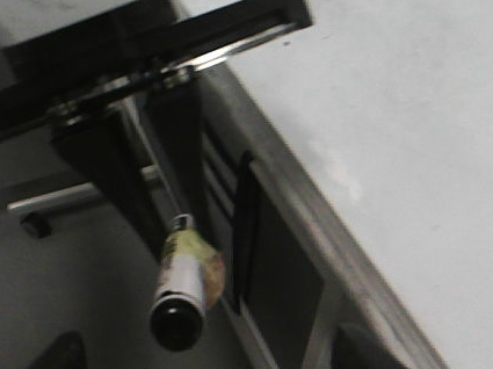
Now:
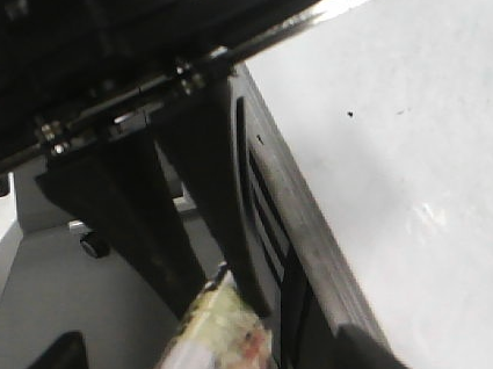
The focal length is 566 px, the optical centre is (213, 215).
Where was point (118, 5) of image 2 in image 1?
moved
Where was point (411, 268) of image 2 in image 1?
[343, 154]
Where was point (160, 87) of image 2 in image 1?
moved
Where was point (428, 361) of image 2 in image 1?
[360, 219]
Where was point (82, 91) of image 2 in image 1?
moved
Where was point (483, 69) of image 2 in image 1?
out of view
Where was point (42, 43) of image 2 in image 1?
moved
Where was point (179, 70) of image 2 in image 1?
moved
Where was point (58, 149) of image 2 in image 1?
moved
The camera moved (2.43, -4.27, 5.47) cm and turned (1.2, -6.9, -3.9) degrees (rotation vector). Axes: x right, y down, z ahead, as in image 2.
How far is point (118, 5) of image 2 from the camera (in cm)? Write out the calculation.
In image 1: it moved, so can't triangulate
Estimated depth ≈ 13.7 cm
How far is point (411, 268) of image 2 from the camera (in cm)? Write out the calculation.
In image 1: (343, 154)
Lens distortion: small
Corrected for the turn = (343, 154) rotated by (-1.2, 6.9, 3.9) degrees = (420, 176)
Shift in y = 176 - 268 = -92 px
Pixels from centre = 176 - 215 = -39 px
Depth = (focal length × move down - pixels from centre × move ahead) / shift = (566 × (-4.27) - (-39) × 5.47) / (-92) = (-2416.82 - (-213.33)) / (-92) = -2203.49 / (-92) = 24.0 cm
